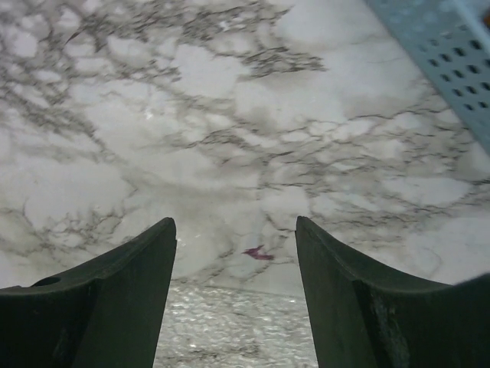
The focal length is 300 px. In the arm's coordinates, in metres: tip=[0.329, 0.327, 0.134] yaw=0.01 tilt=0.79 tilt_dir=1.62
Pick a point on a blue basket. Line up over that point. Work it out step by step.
Blue basket: at (442, 34)
Spot straight below the gripper: (247, 197)
Gap right in the image ≈ 0.132 m
Gap up in the image ≈ 0.113 m
Image right, in the arm's axes = (cos(yaw), sin(yaw)) = (cos(0.01), sin(0.01)) = (1.000, 0.010)
Image up, in the arm's axes = (-sin(yaw), cos(yaw)) = (-0.010, 1.000)
Move = gap right · image right + gap up · image up = 0.132 · (1.000, 0.010) + 0.113 · (-0.010, 1.000) = (0.131, 0.114) m
New position = tip + move = (0.329, 0.327) + (0.131, 0.114) = (0.460, 0.441) m
Length of the move = √(0.131² + 0.114²) = 0.174 m
Lined up already (within 0.02 m)? 0.174 ≥ 0.02, so no
